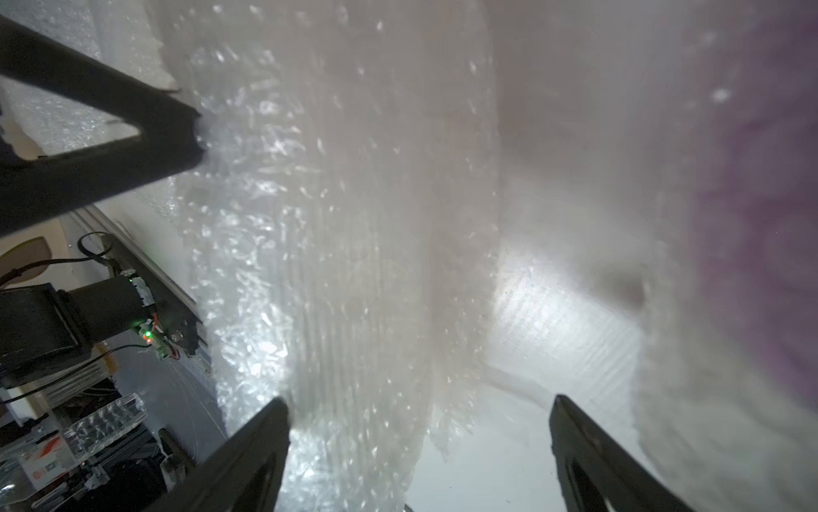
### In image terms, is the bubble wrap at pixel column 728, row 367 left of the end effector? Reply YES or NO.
NO.

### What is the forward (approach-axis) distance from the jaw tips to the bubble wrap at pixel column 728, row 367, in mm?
The bubble wrap at pixel column 728, row 367 is 14 mm ahead.

